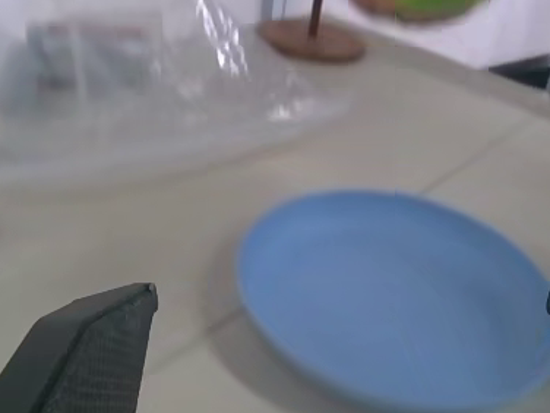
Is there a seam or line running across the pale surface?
Yes, a thin line crosses the pale surface.

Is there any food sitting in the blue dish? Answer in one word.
No

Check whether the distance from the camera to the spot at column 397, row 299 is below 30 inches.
Yep

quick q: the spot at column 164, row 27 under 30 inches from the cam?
Yep

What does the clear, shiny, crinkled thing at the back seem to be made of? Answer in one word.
Plastic

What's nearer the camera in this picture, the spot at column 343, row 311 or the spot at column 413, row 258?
The spot at column 343, row 311

